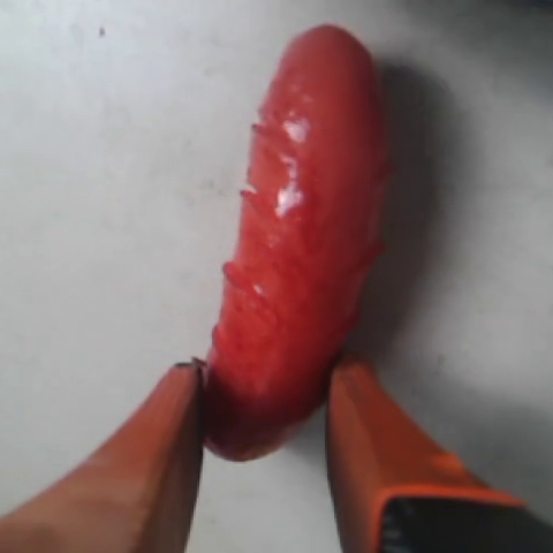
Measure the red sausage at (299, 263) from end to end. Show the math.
True size ≈ 7.2 cm
Edges: (258, 455), (349, 35)
Size in pixels = sqrt((349 - 258)^2 + (455 - 35)^2) = 430 px
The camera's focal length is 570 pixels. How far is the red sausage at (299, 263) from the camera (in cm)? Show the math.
Depth = focal length * true size / size in pixels = 570 * 7.2 / 430 = 9.5 cm
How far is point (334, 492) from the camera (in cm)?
7.2
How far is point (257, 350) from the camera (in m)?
0.104
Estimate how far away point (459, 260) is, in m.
0.127
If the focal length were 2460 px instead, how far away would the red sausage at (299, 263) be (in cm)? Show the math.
Depth = focal length * true size / size in pixels = 2460 * 7.2 / 430 = 41.2 cm
